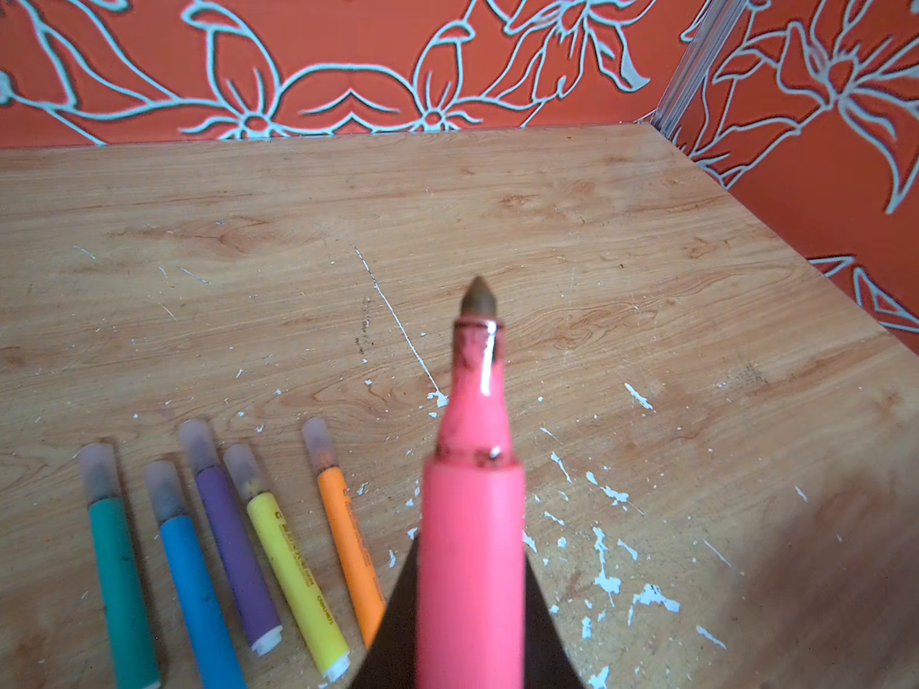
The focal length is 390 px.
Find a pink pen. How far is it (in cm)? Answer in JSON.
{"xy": [469, 651], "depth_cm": 5.1}
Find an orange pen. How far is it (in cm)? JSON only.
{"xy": [362, 580], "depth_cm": 21.6}
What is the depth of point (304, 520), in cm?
23.9
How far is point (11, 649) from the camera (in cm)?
18.6
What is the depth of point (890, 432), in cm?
36.6
